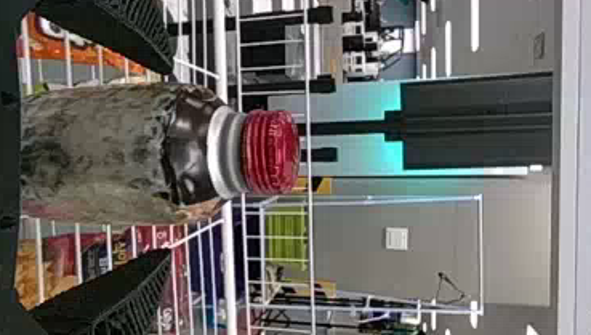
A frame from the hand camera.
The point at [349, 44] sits 27.0 feet from the camera.
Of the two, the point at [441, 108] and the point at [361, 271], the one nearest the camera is the point at [441, 108].
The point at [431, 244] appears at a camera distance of 6.2 feet.
